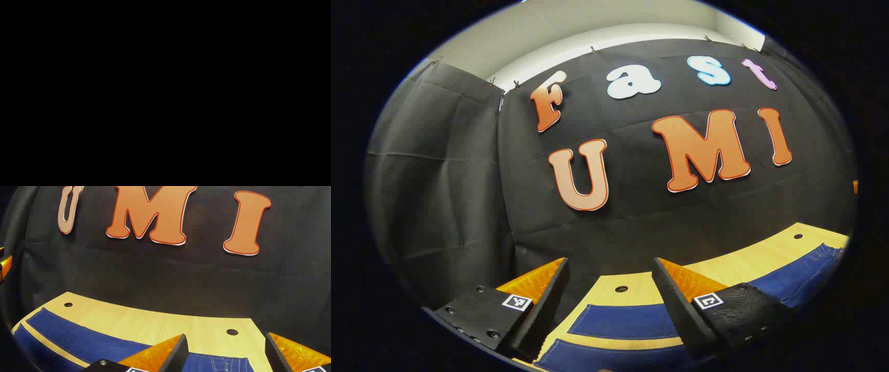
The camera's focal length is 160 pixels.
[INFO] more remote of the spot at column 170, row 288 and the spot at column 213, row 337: The spot at column 170, row 288
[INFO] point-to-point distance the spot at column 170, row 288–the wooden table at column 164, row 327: 192 mm
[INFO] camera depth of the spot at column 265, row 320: 650 mm
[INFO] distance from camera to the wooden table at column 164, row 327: 654 mm
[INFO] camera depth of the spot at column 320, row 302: 422 mm
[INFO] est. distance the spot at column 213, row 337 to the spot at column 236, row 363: 182 mm
